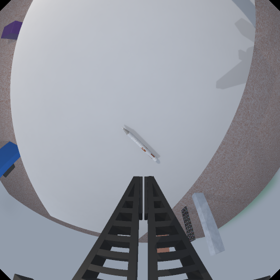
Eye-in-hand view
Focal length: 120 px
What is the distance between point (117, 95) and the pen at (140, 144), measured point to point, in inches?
3.6 inches

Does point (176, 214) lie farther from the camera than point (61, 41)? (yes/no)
yes

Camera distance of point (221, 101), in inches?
6.9 inches

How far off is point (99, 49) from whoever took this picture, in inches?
5.4 inches

